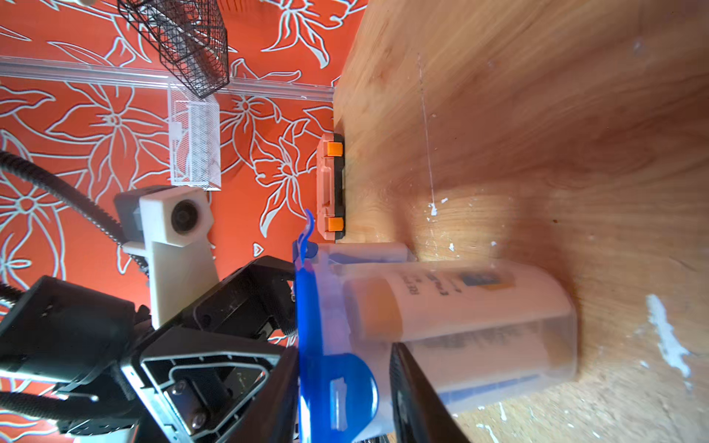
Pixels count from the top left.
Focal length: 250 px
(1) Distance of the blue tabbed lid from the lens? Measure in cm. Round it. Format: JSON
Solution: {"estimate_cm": 9}
